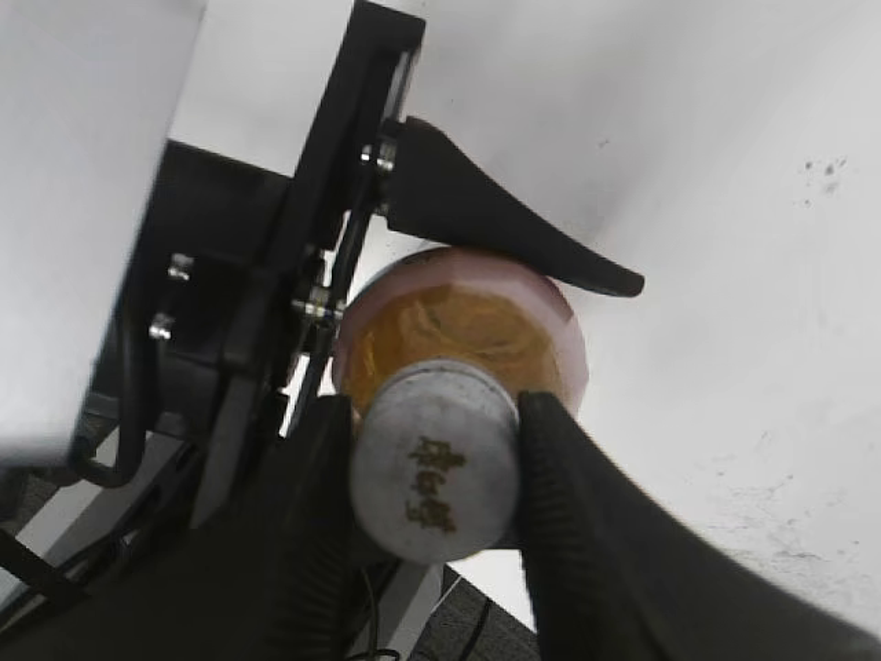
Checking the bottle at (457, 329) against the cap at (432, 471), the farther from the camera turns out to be the bottle.
